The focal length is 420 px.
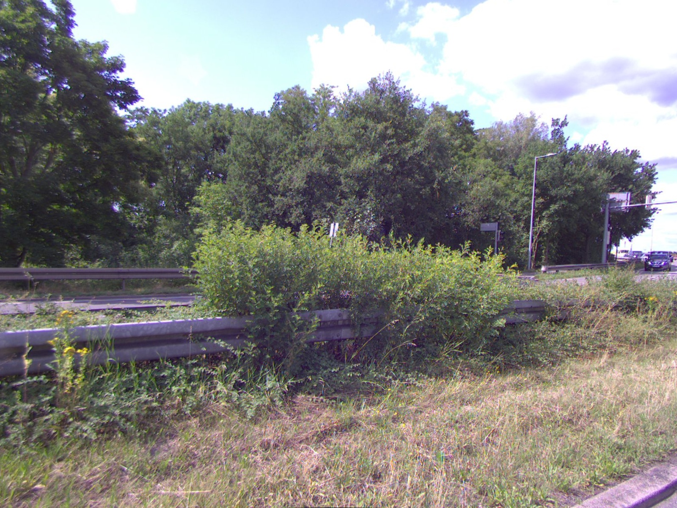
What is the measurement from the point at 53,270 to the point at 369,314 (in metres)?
11.5

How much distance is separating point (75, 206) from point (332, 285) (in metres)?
14.3

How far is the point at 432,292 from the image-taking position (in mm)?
4304

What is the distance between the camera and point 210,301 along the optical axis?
11.8 feet

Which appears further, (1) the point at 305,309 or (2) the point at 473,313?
(2) the point at 473,313

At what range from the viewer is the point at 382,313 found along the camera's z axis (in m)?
4.31

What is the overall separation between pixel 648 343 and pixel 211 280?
19.4 ft

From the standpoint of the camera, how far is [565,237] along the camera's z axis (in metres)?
46.3

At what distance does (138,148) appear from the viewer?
582 inches

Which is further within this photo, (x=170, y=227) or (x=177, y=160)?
(x=177, y=160)

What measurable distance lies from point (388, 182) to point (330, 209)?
3352 mm

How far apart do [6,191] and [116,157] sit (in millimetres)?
3662

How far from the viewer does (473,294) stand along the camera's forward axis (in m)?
4.40

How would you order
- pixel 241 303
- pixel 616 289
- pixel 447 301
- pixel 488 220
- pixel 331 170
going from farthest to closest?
pixel 488 220 → pixel 331 170 → pixel 616 289 → pixel 447 301 → pixel 241 303

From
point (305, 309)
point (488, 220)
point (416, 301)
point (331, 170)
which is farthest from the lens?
point (488, 220)

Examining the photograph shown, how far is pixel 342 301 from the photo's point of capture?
14.0 feet

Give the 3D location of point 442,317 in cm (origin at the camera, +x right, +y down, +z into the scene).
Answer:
(112, 66, 449)

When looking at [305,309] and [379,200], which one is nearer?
[305,309]

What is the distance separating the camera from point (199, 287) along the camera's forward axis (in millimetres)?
3571

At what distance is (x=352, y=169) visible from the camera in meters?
20.5

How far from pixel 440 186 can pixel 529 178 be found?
16169mm

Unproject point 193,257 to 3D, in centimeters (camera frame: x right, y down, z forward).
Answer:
(-120, 3, 344)

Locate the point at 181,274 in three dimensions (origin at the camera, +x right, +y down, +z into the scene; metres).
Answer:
(-1.35, 0.17, 3.58)
